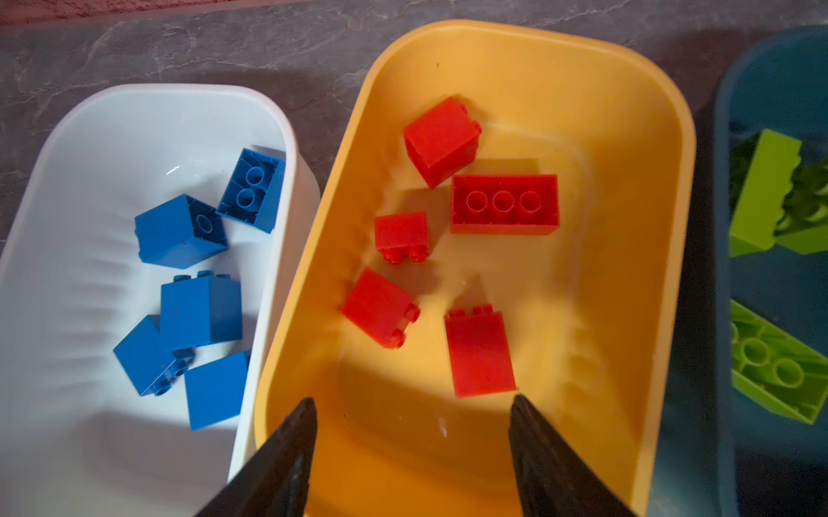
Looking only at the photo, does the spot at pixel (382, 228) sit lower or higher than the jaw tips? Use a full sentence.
In the photo, the spot at pixel (382, 228) appears higher than the jaw tips.
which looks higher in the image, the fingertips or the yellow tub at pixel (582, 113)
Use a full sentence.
In the image, the yellow tub at pixel (582, 113) appears higher than the fingertips.
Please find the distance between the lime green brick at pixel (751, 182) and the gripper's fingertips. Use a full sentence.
The distance from the fingertips to the lime green brick at pixel (751, 182) is 213 millimetres.
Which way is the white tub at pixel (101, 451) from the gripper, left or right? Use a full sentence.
Horizontally, the white tub at pixel (101, 451) is offset from the gripper to the left.
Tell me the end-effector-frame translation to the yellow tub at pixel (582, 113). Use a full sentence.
In the end effector's own frame, reaching the yellow tub at pixel (582, 113) takes a move of 108 millimetres to the right, 78 millimetres up and 130 millimetres forward.
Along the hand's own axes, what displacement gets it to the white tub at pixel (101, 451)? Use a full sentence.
Measured from the fingertips in the gripper frame, the white tub at pixel (101, 451) lies 206 millimetres to the left, 114 millimetres down and 59 millimetres forward.
